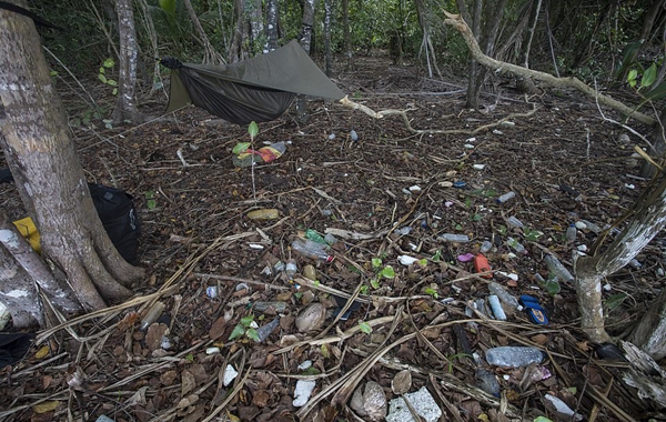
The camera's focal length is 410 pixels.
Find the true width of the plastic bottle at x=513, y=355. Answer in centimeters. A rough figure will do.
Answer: 8 centimeters
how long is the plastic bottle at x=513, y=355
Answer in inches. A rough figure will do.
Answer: 9 inches
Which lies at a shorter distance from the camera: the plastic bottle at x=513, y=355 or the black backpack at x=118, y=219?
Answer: the plastic bottle
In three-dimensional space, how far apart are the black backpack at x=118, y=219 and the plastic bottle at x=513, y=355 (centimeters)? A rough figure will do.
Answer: 188 centimeters
